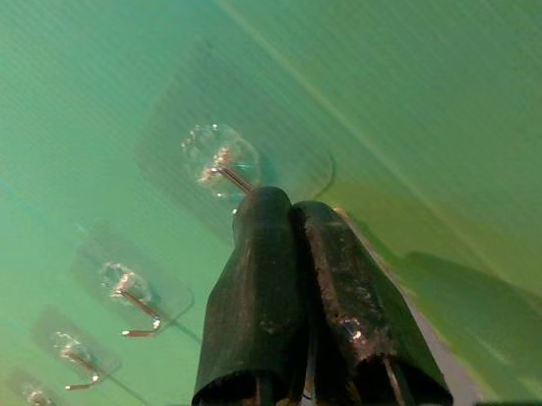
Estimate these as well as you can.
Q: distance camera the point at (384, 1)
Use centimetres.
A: Close to 8.8 cm.
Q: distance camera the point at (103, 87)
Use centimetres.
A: Close to 12.6 cm.
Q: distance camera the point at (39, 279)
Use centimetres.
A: Close to 20.9 cm.
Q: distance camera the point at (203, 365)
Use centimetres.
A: Close to 6.3 cm.
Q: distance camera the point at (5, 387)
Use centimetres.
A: Close to 32.4 cm.
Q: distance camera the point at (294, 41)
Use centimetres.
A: Close to 9.9 cm.
